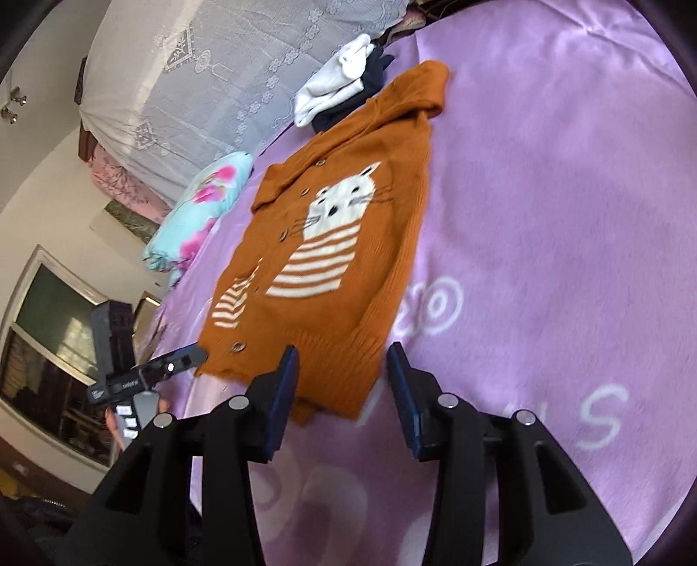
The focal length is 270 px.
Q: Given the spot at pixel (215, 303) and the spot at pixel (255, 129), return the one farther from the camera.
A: the spot at pixel (255, 129)
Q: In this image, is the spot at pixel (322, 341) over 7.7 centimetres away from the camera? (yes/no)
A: yes
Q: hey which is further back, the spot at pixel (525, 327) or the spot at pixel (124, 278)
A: the spot at pixel (124, 278)
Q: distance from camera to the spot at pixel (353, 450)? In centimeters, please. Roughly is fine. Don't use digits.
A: ten centimetres
